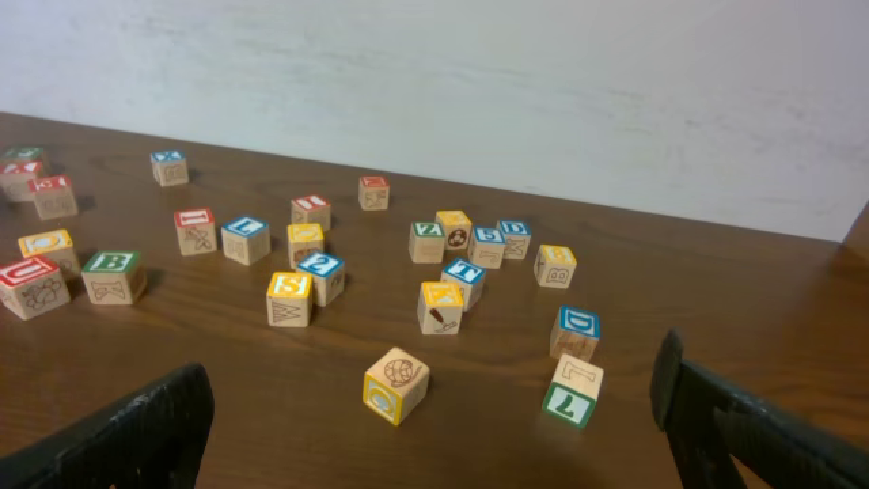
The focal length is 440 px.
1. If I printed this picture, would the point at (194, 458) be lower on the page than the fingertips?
Yes.
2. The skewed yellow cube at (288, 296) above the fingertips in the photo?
Yes.
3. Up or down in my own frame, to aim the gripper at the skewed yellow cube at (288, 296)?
Move down.
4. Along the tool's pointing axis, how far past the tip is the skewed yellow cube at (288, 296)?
204 mm ahead.
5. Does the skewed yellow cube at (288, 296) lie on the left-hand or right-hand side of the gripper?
It's left for the skewed yellow cube at (288, 296).
